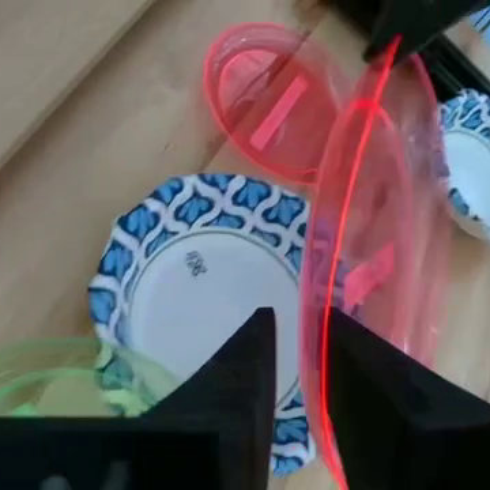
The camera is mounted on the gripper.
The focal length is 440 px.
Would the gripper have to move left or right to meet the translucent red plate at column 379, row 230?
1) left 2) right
2) right
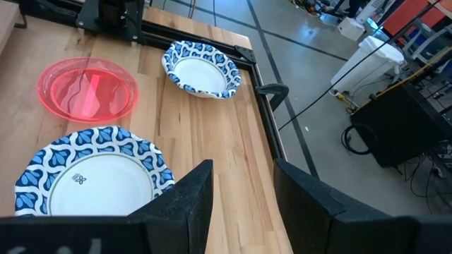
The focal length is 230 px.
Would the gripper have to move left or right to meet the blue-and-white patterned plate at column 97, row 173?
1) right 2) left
2) left
